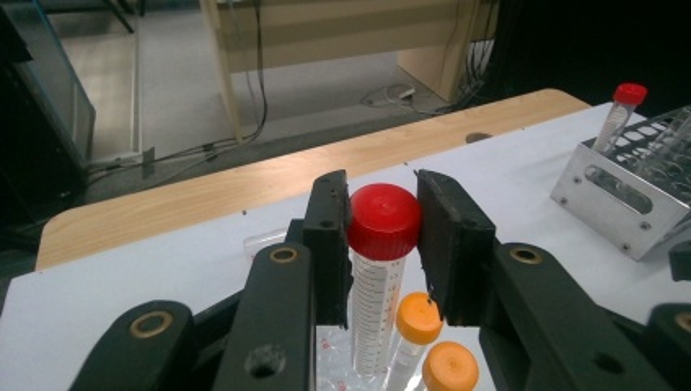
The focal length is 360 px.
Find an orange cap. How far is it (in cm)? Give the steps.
Pixel: (450, 367)
Edge pixels: (424, 366), (476, 366)
Size in the image = 476 - 424 = 52 px
True size ≈ 2.1 cm
Distance = focal length · true size / size in the image = 360 · 2.1 / 52 = 14.5 cm
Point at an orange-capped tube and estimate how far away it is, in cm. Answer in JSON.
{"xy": [418, 321], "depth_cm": 15.4}
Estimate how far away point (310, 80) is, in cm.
216.1
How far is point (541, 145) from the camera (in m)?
0.47
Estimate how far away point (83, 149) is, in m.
1.38
